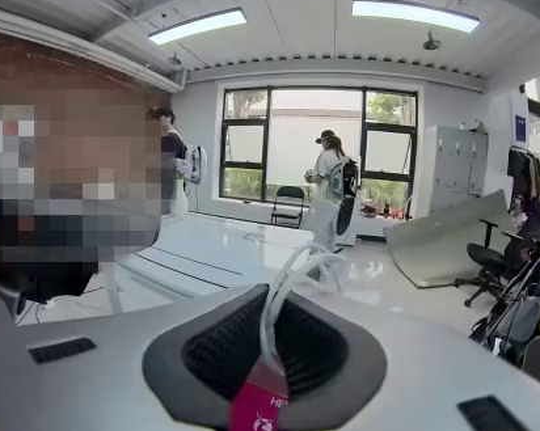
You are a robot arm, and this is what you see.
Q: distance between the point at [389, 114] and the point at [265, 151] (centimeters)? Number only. 229.1
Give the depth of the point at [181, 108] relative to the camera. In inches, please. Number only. 135.2
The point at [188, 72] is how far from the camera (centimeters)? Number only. 309.6
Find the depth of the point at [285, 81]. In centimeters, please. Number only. 292.7
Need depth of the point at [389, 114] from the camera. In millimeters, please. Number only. 2756
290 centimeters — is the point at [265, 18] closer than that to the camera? yep
